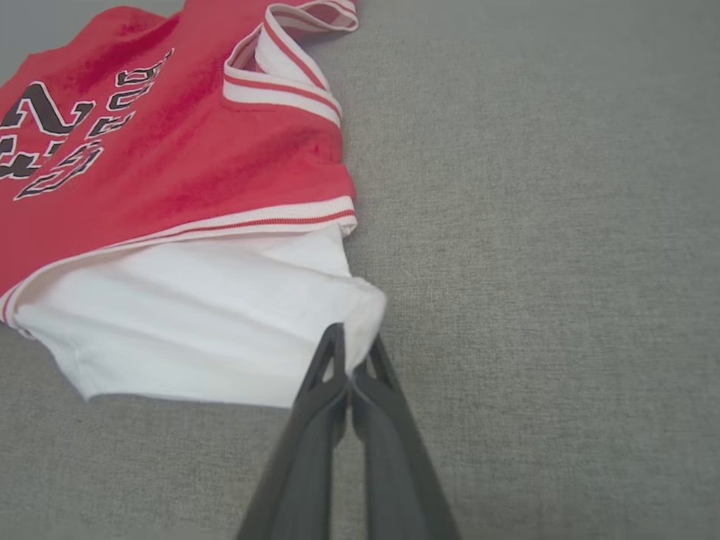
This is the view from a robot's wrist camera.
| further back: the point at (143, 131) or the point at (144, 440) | point at (143, 131) |
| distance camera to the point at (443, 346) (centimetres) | 15.0 |
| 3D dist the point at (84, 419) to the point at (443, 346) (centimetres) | 18.2 |
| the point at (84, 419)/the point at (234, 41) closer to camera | point at (84, 419) |
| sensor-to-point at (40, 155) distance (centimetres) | 23.2 |
